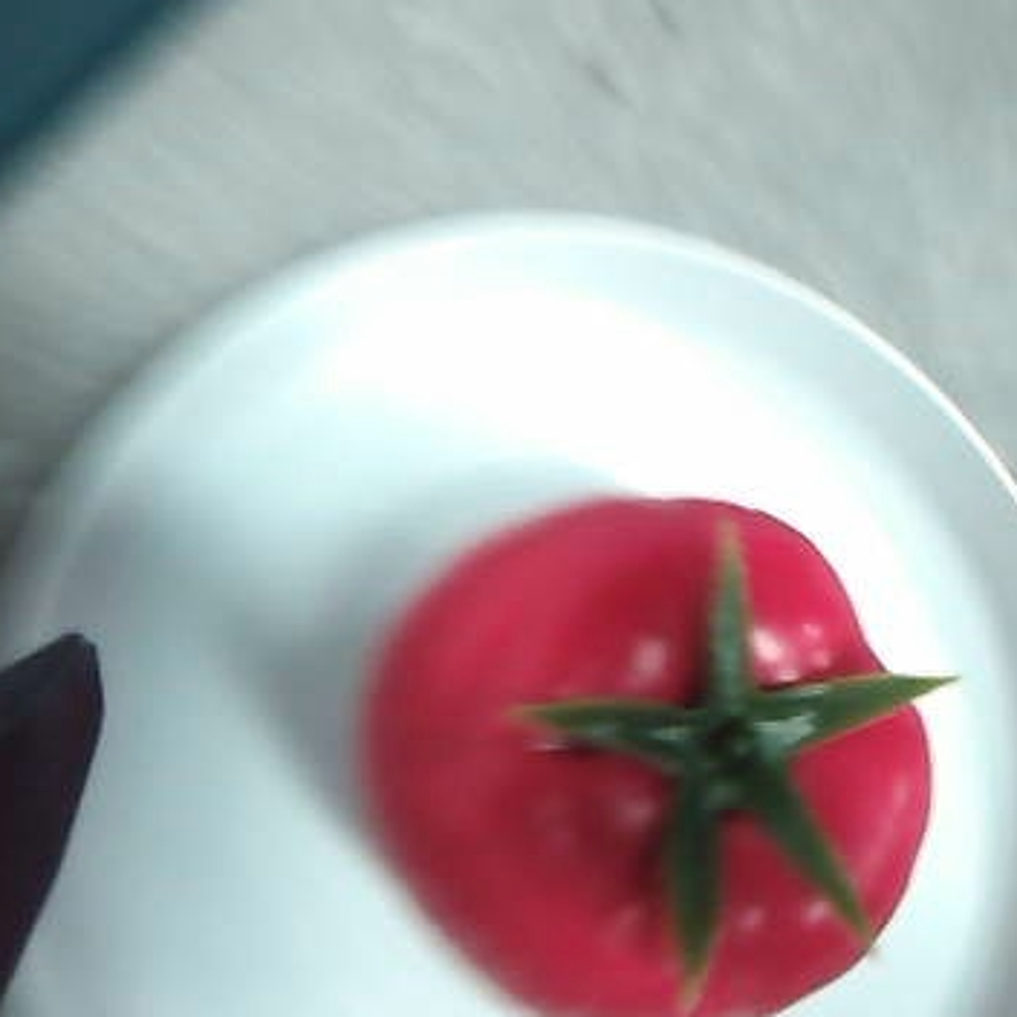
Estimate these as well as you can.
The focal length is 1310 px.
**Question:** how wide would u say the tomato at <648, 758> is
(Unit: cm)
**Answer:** Roughly 7.4 centimetres

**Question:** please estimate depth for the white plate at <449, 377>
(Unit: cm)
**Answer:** Roughly 25.4 centimetres

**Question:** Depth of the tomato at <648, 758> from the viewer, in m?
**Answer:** Roughly 0.167 metres

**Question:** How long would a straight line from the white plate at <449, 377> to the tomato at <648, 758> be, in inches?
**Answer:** Roughly 4.1 inches

